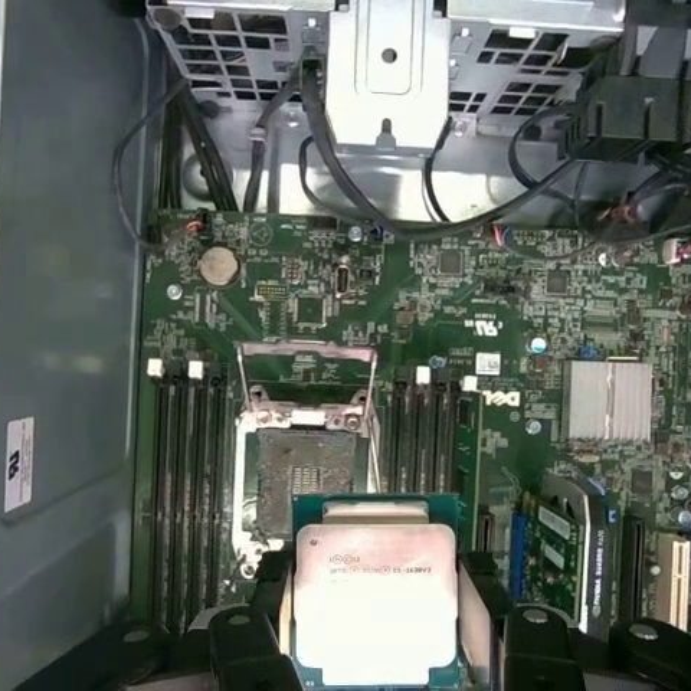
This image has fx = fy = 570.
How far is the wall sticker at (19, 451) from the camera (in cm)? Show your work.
Real size ~ 3.0 cm
Edges: (17, 509), (21, 420)
Size in pixels = sqrt((21 - 17)**2 + (509 - 420)**2) = 89 px
Distance = focal length * real size / size in pixels = 570 * 3.0 / 89 = 19.2 cm
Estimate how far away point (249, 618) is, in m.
0.109
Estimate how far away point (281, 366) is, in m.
0.304
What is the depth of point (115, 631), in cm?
10.4
